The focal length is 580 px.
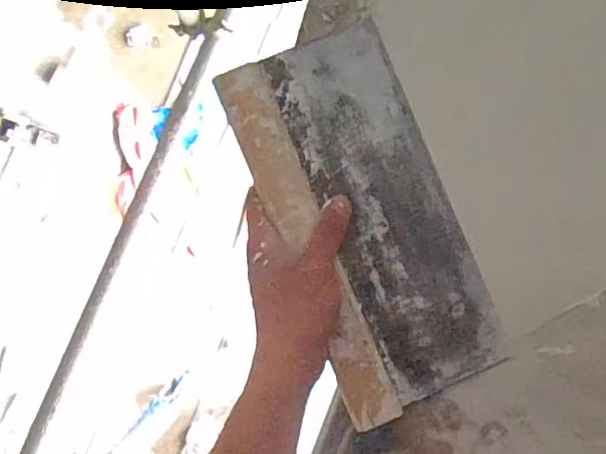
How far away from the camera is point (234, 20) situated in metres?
1.333

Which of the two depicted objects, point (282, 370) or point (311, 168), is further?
point (311, 168)

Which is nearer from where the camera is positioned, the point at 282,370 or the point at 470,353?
the point at 282,370

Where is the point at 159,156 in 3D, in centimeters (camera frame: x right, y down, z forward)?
(-33.0, -16.2, 132.0)

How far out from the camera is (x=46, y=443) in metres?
2.294

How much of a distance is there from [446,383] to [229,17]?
3.791 feet

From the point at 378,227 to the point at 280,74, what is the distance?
12.2 centimetres

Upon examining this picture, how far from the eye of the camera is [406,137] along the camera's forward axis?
0.388 m

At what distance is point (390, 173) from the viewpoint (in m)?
0.387

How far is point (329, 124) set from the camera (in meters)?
0.388

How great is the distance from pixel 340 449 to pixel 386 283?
0.125m

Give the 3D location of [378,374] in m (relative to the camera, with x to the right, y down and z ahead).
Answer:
(0.049, 0.095, 0.374)

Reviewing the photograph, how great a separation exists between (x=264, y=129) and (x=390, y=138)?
85 mm

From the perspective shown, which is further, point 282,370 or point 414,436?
point 414,436

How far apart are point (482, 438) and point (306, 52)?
28.5cm

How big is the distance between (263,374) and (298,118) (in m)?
0.169

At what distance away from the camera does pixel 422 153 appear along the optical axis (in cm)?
38.6

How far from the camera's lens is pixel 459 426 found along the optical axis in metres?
0.386

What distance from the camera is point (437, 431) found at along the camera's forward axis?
386mm

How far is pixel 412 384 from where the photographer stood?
380 mm

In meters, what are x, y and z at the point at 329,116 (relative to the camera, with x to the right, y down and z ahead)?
(0.018, -0.075, 0.388)
